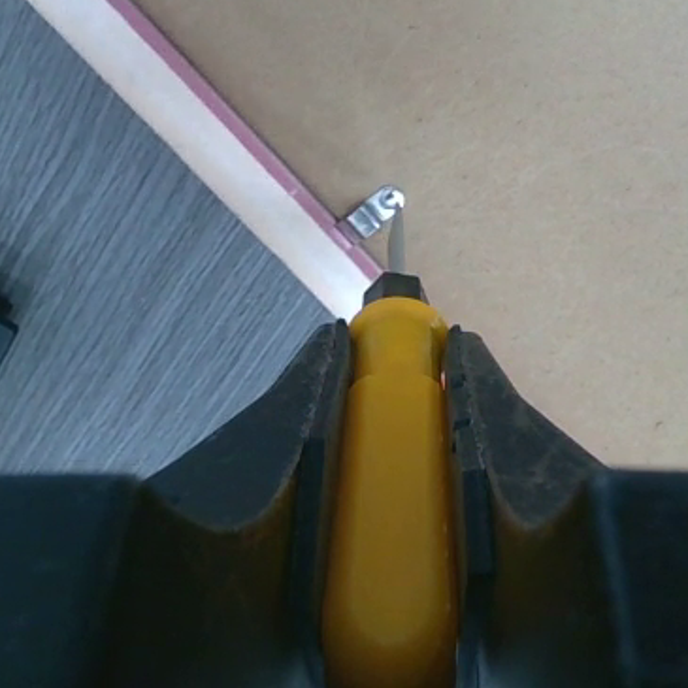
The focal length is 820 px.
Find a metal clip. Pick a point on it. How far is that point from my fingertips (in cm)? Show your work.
Where the fingertips would meet: pixel (393, 342), depth ~ 14.9 cm
Metal clip: pixel (376, 210), depth ~ 22.1 cm
Ahead = object depth - fingertip depth = 22.1 - 14.9 = 7.2 cm
Right of the fingertips ~ -0.6 cm
Down from the fingertips ~ -2.7 cm
Straight-line distance = sqrt(ahead**2 + right**2 + down**2) = sqrt(7.2**2 + (-0.6)**2 + (-2.7)**2) = 7.7 cm
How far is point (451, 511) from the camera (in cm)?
9.1
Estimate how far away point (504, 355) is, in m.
0.236
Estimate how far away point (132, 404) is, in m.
0.261
